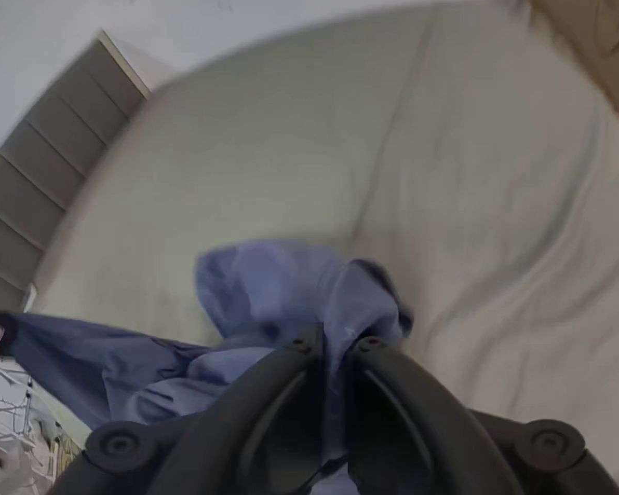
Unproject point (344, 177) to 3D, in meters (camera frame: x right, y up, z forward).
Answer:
(0.047, 0.095, 0.391)

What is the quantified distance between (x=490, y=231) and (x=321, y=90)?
1.361ft

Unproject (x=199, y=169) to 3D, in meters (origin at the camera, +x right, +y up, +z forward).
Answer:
(-0.234, 0.158, 0.580)

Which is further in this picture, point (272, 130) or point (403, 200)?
point (272, 130)

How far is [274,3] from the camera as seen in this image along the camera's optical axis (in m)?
0.69

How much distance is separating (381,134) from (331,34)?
452 mm

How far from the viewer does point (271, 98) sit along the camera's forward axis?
0.58 metres

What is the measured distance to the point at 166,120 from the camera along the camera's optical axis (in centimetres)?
85.8

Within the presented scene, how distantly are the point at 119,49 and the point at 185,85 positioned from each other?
413mm

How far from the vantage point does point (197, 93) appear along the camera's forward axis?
0.84m

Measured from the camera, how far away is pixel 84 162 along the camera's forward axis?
34.80 inches

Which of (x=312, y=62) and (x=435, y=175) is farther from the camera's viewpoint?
(x=312, y=62)

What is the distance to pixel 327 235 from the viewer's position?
364 millimetres

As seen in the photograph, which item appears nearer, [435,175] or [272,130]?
[435,175]

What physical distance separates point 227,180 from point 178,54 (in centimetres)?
83.1

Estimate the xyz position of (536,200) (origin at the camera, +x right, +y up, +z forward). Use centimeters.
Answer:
(24.7, 4.3, 25.5)

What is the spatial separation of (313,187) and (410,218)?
15.0cm

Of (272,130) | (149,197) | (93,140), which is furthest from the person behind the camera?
(93,140)

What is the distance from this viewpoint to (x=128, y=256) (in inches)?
22.60

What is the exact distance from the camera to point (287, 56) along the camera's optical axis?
66.1 centimetres

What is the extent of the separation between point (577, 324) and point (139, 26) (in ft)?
4.70

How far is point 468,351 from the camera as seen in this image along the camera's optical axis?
23.9 centimetres

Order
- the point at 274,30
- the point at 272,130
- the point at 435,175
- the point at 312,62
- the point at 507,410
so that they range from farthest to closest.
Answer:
the point at 274,30, the point at 312,62, the point at 272,130, the point at 435,175, the point at 507,410
